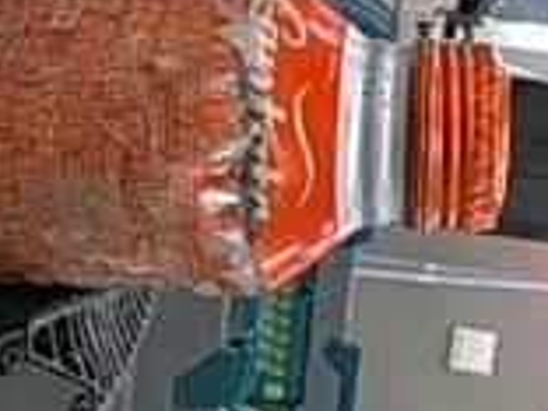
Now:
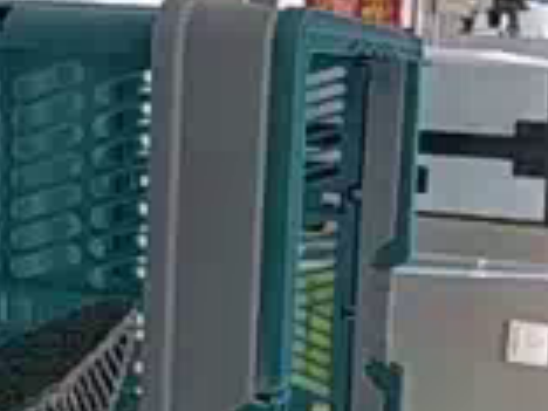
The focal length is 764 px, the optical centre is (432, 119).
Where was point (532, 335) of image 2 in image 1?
[475, 342]
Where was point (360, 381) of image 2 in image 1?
[316, 361]
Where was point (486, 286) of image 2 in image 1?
[434, 291]
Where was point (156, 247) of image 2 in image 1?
moved
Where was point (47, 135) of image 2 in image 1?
moved
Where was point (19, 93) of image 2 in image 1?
moved
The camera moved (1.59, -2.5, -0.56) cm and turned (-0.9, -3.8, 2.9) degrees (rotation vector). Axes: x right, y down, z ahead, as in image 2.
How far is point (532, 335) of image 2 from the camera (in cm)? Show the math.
In image 1: (475, 342)
Lens distortion: small
Corrected for the turn = (475, 342) rotated by (0.9, 3.8, -2.9) degrees = (537, 327)
Shift in y = 327 − 335 = -8 px, too small to triangulate
Estimated depth ≈ 229.0 cm
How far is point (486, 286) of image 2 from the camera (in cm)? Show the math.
In image 1: (434, 291)
Lens distortion: small
Corrected for the turn = (434, 291) rotated by (0.9, 3.8, -2.9) degrees = (493, 277)
Shift in y = 277 − 286 = -9 px, too small to triangulate
Estimated depth ≈ 231.1 cm
